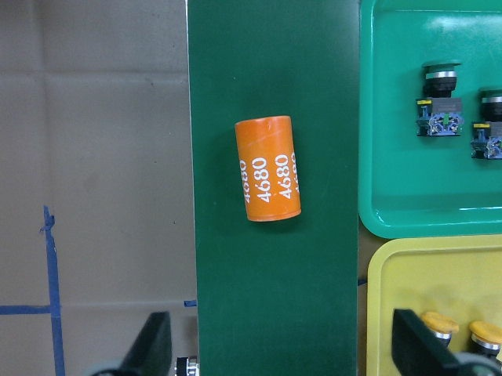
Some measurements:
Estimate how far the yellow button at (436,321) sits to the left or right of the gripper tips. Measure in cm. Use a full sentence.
Centering the tool tip on the yellow button at (436,321) calls for a sideways translation of 19.0 centimetres to the right.
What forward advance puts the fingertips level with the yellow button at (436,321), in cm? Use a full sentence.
The remaining forward travel before the fingers are even with the yellow button at (436,321) is 23.1 centimetres.
